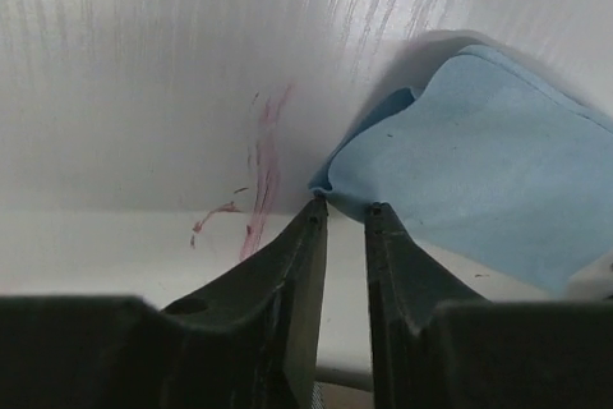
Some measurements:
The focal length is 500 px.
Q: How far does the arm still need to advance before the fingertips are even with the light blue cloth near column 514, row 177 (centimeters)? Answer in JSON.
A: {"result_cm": 1.5}
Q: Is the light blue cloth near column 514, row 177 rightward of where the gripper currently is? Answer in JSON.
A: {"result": true}
